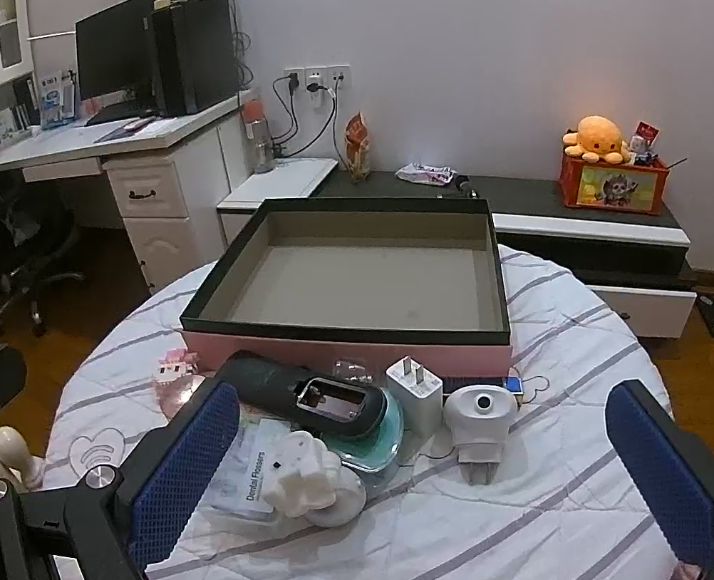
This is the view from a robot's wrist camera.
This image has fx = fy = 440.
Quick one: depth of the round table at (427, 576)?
About 223 millimetres
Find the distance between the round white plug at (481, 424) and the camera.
About 271 millimetres
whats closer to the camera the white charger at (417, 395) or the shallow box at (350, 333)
The white charger
